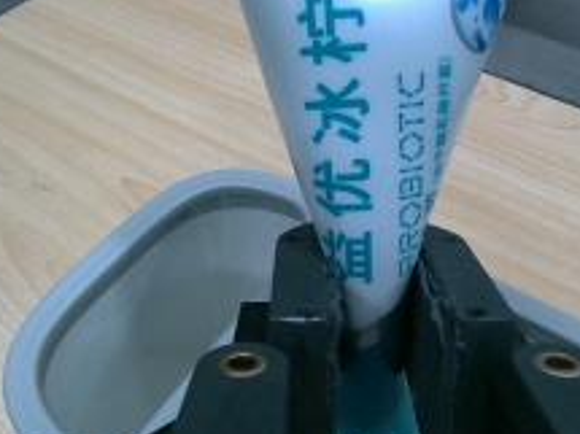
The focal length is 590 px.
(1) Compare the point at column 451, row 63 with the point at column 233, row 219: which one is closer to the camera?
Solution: The point at column 451, row 63
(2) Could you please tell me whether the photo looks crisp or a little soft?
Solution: The photo looks a little soft, with slightly blurred fine details.
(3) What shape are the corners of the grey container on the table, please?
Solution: The visible corners of the grey container are rounded.
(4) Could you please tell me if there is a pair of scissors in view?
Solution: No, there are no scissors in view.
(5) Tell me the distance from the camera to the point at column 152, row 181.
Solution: 11.5 inches
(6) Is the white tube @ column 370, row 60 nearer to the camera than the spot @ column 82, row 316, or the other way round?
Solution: The white tube
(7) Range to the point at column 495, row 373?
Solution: 2.9 inches
